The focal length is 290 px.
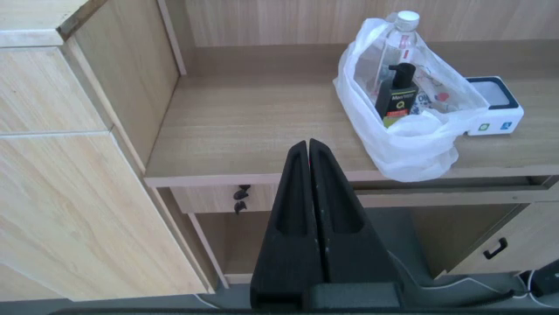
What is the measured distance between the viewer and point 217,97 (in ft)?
1.908

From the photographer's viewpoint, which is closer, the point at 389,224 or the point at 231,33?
the point at 231,33

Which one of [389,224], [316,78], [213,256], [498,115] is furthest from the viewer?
[389,224]

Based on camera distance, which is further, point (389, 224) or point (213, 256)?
point (389, 224)

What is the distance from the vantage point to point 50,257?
0.623 meters

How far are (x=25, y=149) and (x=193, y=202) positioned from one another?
25.2 cm

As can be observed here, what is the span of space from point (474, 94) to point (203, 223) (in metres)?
0.582

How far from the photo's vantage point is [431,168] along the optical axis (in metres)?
0.447

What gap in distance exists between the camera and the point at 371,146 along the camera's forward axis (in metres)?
0.439

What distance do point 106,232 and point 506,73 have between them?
3.028 ft

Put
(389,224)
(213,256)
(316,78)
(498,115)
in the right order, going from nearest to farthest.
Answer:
(498,115) < (316,78) < (213,256) < (389,224)

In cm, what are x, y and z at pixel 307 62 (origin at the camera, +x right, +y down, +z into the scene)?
(6.6, -22.7, 66.2)

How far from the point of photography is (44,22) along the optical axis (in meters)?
0.298

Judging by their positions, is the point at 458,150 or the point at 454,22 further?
the point at 454,22

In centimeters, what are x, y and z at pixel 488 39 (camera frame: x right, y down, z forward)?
(52.8, -30.5, 72.0)

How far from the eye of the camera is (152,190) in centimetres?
49.5

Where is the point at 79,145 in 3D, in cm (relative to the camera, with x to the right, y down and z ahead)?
(-27.7, -2.1, 39.5)

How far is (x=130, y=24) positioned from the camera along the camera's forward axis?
0.428m

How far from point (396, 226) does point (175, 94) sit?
894 millimetres

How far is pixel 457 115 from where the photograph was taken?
43.9 cm

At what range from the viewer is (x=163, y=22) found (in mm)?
546

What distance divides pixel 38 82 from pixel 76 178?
17.0 centimetres

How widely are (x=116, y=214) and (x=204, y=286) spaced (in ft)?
1.316
